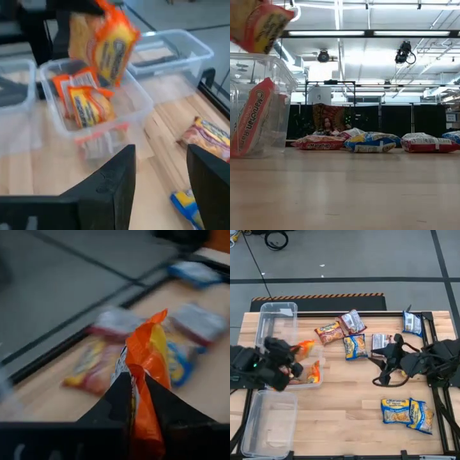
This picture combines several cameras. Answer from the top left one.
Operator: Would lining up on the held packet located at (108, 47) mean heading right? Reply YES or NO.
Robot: NO.
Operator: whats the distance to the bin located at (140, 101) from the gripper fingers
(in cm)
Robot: Distance is 34.0 cm.
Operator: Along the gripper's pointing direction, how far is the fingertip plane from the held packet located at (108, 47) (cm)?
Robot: I'd say 22.3 cm.
